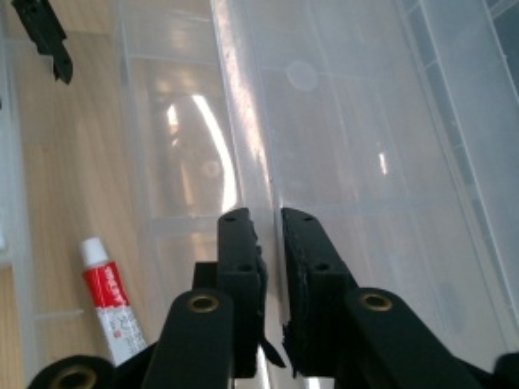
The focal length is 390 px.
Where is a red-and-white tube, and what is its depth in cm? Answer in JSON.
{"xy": [127, 343], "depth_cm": 22.8}
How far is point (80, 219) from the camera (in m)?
0.259
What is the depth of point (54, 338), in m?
0.233
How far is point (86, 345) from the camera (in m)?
0.238
